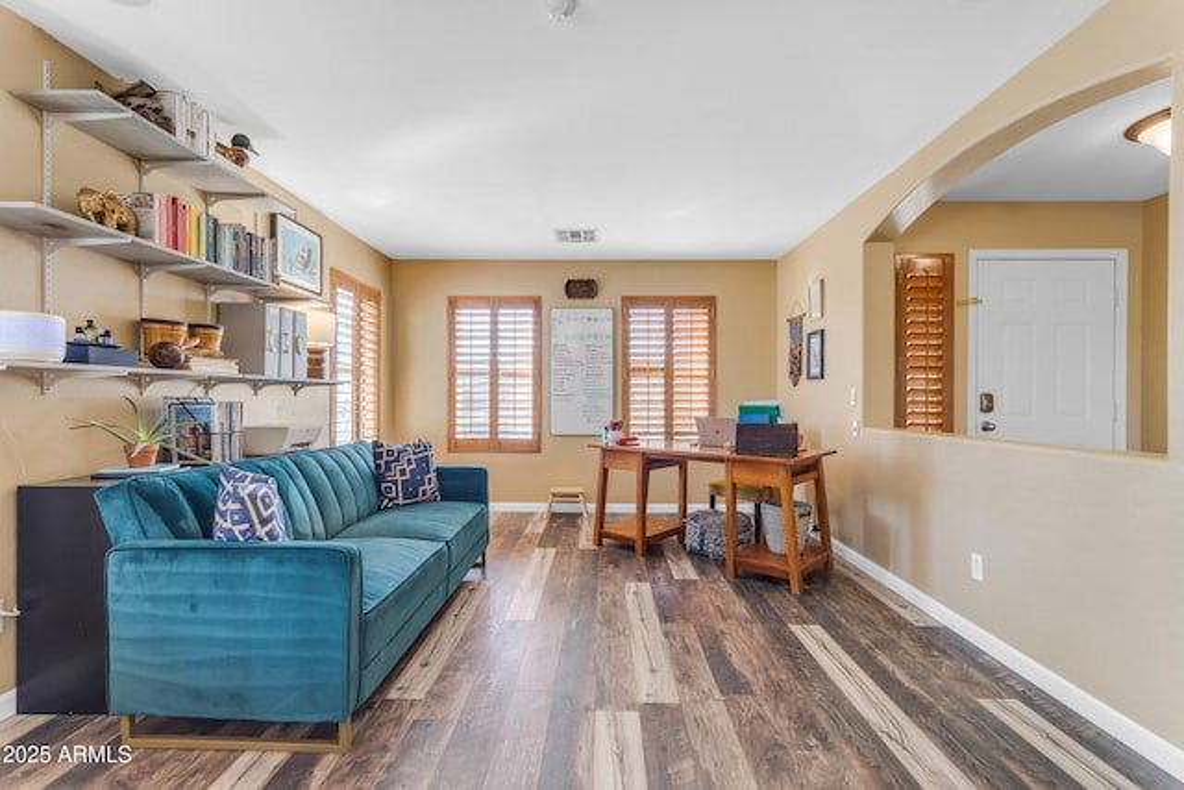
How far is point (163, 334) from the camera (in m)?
2.445
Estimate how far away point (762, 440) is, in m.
3.430
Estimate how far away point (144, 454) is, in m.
2.211
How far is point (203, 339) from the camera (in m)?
2.693
